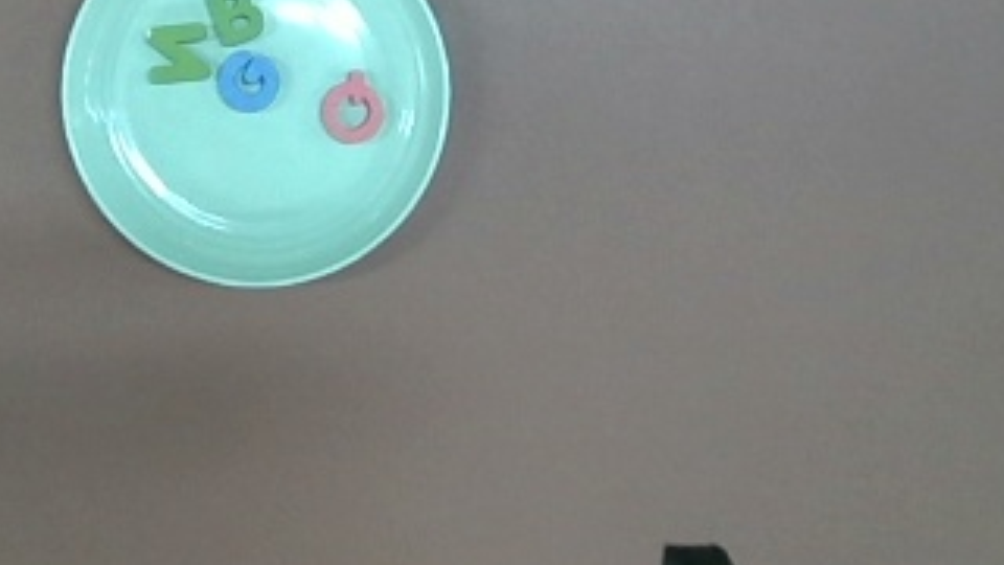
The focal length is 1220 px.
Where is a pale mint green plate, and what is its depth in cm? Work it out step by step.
Position in the image: (158, 193)
Endpoints: (61, 94), (453, 94)
Span in pixels = 453 - 61 = 392 px
True span ~ 20.1 cm
Distance from the camera = focal length * true span / span in pixels = 1220 * 20.1 / 392 = 62.6 cm
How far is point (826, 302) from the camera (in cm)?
65.8
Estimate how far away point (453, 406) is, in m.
0.657
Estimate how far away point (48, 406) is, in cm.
65.1
